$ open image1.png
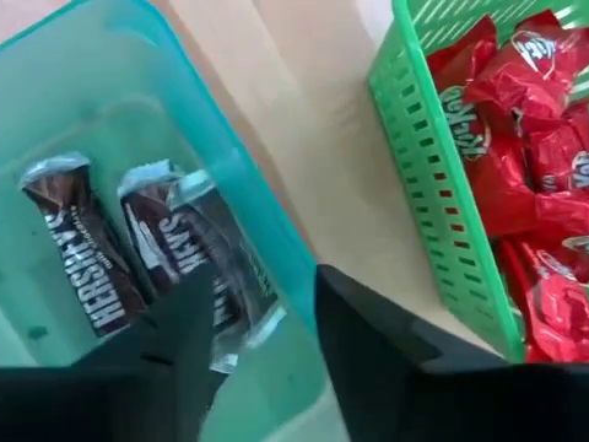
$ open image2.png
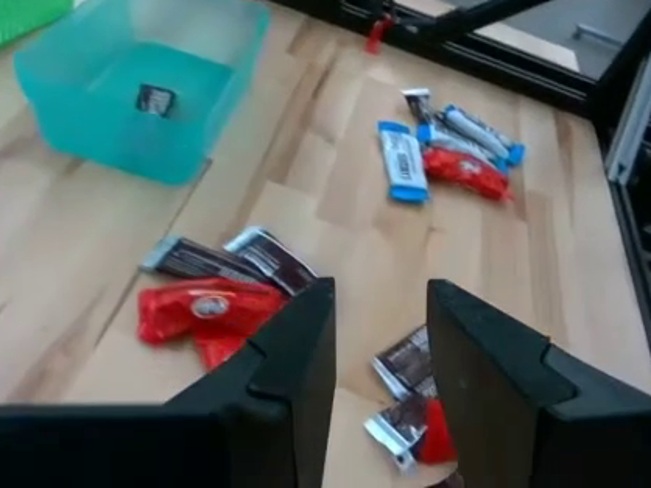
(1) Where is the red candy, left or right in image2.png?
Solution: right
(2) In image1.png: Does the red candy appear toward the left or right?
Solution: right
